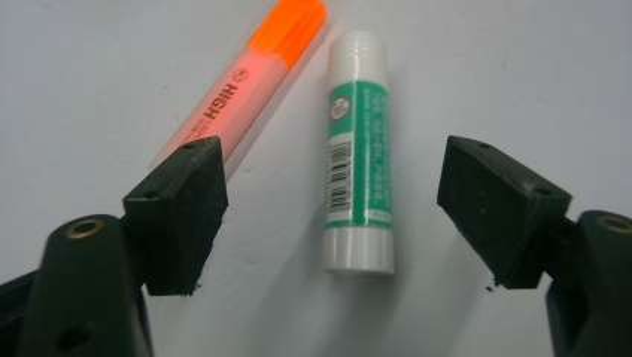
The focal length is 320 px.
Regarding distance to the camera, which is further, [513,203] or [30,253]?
[30,253]

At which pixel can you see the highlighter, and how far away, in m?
[246,89], 0.145 m

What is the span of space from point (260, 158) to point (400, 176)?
0.062m

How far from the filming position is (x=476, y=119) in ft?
0.465

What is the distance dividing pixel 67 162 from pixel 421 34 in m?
0.186

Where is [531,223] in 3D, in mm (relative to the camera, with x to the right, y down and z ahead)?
(48, 10, 72)

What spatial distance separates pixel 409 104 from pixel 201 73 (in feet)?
0.346

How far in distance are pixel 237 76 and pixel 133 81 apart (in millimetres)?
66

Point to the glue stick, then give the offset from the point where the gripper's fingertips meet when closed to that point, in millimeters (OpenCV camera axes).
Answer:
[358,156], offset (10, -3, 8)

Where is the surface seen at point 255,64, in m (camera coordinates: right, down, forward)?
(-0.028, -0.053, 0.148)

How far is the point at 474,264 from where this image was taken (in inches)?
4.81

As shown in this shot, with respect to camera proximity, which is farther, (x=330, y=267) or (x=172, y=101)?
(x=172, y=101)

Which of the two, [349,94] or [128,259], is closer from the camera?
[128,259]

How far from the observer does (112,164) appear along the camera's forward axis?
15.5cm

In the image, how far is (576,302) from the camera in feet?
0.206

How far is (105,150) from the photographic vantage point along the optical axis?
15.8 cm

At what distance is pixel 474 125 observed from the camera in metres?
0.141

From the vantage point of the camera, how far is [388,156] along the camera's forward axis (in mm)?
121

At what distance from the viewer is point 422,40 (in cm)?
15.9
